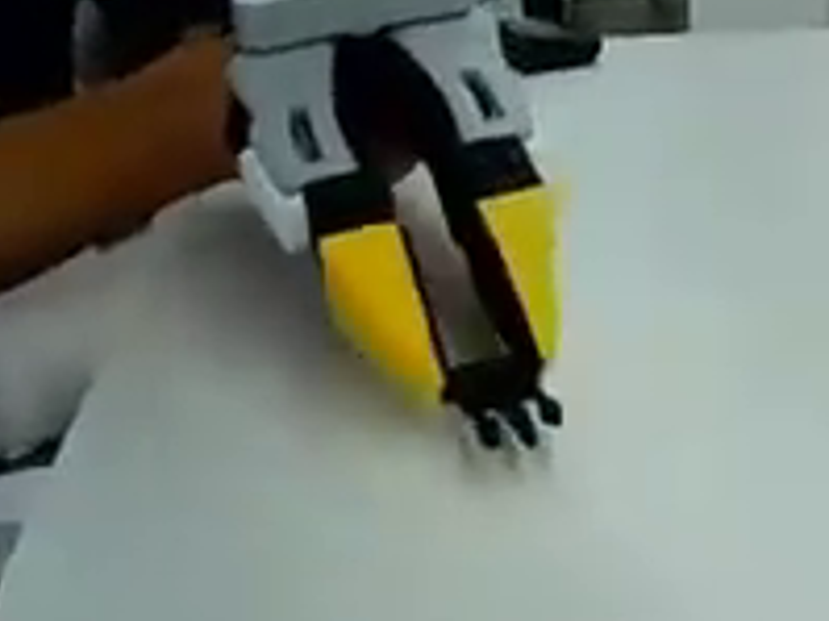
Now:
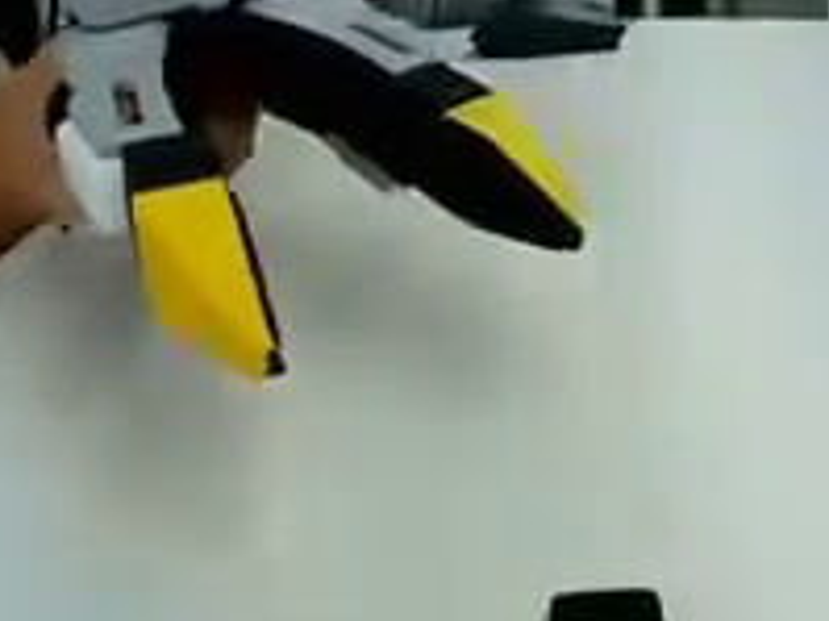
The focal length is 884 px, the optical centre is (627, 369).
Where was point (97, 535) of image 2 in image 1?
[453, 450]
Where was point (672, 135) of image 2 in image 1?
[702, 126]
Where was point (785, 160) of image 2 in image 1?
[807, 138]
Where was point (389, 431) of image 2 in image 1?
[663, 339]
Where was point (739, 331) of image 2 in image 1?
out of view
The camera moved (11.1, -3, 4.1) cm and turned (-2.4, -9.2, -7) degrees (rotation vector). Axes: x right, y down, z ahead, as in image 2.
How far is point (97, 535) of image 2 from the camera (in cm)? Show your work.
In image 1: (453, 450)
Lens distortion: too large to triangulate
Depth ≈ 17.2 cm
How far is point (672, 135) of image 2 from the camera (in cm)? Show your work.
In image 1: (702, 126)
Lens distortion: small
Corrected for the turn = (702, 126) rotated by (2.4, 9.2, 7) degrees = (883, 98)
Parallax in x = 883 - 672 = 211 px
Pixels from centre = 883 - 627 = 256 px
Depth = (focal length × move right - pixels from centre × move ahead) / parallax = (884 × 11.1 - 256 × 4.1) / 211 = (9812.4 - 1049.6) / 211 = 8762.8 / 211 = 41.5 cm
